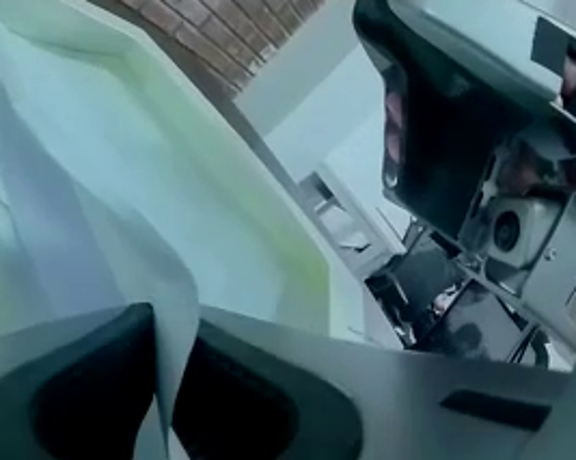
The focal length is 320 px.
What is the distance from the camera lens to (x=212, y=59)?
840mm

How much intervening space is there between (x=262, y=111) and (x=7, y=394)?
3.345 ft

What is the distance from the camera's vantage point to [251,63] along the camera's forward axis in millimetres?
948

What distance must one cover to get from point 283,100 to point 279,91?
3.3 centimetres

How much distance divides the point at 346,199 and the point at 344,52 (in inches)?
32.84

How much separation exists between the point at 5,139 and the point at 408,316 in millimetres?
1980

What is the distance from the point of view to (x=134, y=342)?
88mm

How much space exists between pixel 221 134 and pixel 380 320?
41.1cm

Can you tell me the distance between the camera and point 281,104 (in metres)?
0.963

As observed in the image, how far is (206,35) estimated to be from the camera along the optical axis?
2.474ft

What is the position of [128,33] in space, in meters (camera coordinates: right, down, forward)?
(-0.124, -0.165, 0.220)

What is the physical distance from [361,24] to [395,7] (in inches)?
0.97

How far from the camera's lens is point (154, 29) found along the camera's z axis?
600 millimetres

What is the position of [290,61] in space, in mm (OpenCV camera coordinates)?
(35, -504, 956)

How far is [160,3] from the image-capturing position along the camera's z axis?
1.956 ft

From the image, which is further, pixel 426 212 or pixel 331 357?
pixel 426 212

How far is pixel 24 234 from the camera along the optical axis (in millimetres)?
111

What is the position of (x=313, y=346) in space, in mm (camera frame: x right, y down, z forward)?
(8, 31, 92)

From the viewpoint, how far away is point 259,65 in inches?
38.52
